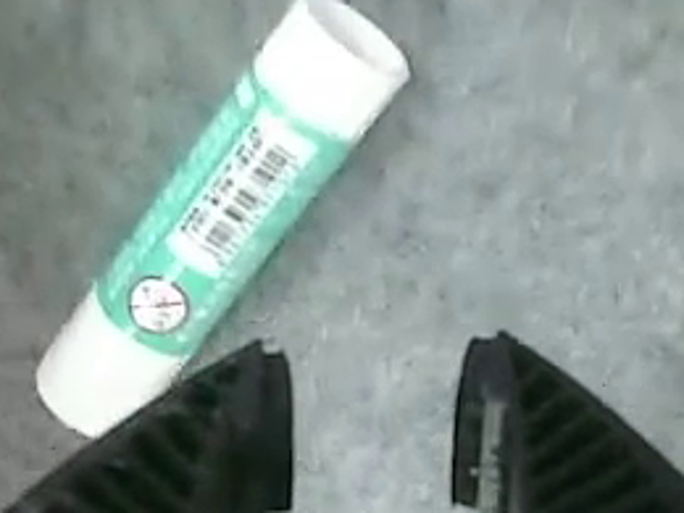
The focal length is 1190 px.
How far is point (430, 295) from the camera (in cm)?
20.2
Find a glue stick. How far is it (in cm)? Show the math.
Position in the image: (227, 209)
Edges: (167, 185), (267, 258)
Apparent size = sqrt((267 - 167)^2 + (258 - 185)^2) = 124 px
Actual size: about 1.9 cm
Distance from the camera = focal length * actual size / apparent size = 1190 * 1.9 / 124 = 18.2 cm
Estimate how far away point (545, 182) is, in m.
0.191
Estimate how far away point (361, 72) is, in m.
0.172
